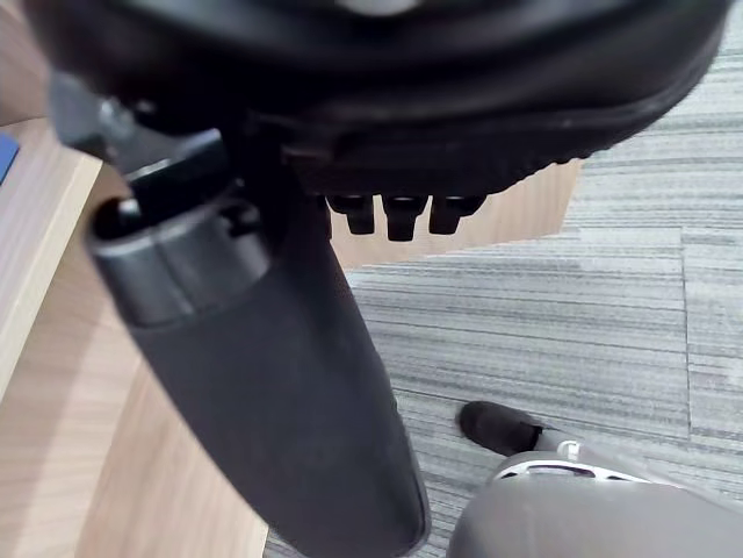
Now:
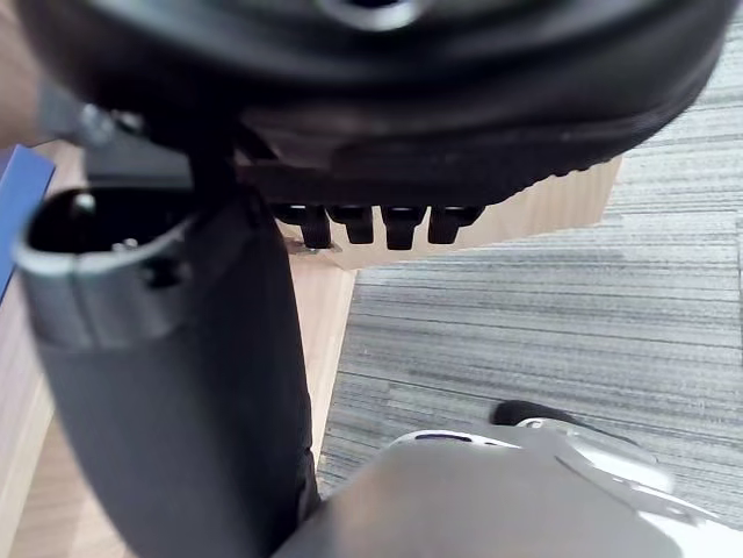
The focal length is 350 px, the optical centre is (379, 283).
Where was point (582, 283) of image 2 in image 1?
[543, 290]
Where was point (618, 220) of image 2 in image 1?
[575, 233]
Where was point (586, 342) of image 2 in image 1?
[546, 346]
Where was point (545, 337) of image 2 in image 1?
[508, 341]
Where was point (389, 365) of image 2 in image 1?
hidden
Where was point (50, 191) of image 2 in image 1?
[14, 170]
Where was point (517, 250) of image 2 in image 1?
[484, 258]
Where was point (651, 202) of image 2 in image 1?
[606, 218]
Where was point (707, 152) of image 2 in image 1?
[656, 174]
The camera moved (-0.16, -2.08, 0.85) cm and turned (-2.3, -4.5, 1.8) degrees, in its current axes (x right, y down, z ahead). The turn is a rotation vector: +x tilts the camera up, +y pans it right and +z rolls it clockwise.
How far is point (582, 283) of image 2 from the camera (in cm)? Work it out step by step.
Same point in image 1: (543, 290)
Lens distortion: small
Without the rotation = (543, 290) rotated by (2.3, 4.5, -1.8) degrees = (578, 270)
Parallax in y = 270 − 283 = -13 px
Pixels from centre = 270 − 283 = -13 px
Depth = (focal length × move down − pixels from centre × move ahead) ÷ parallax = (350 × (-2.08) − (-13) × 0.85) ÷ (-13) = (-728 − (-11.05)) ÷ (-13) = -716.95 ÷ (-13) = 55.2 cm
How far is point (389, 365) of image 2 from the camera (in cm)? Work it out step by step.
Same point in image 1: hidden, so can't triangulate
Depth by eye ≈ 65.4 cm
